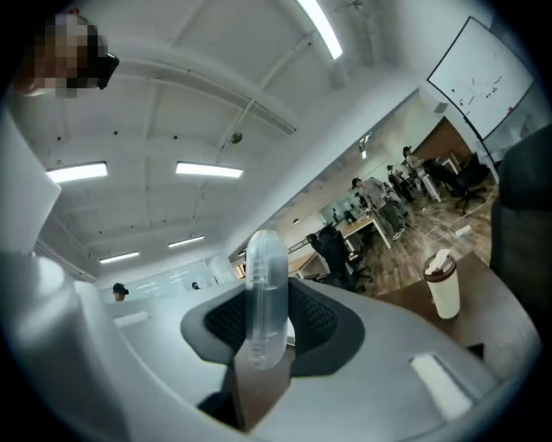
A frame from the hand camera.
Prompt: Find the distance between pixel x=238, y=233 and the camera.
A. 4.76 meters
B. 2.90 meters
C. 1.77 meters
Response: A.

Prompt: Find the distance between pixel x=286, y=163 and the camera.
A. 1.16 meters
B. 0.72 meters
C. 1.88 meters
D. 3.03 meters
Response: D.

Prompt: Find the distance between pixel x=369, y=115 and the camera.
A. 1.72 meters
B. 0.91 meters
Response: A.

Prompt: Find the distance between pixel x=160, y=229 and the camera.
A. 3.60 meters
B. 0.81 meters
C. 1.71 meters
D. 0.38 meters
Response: A.

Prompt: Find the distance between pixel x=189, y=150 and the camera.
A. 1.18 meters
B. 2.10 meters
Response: B.

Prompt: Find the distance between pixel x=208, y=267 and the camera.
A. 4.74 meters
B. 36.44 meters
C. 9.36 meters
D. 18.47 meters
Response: A.

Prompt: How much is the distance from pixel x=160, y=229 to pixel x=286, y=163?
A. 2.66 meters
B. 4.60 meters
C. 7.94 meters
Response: B.

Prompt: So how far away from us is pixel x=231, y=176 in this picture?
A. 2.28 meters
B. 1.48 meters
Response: A.

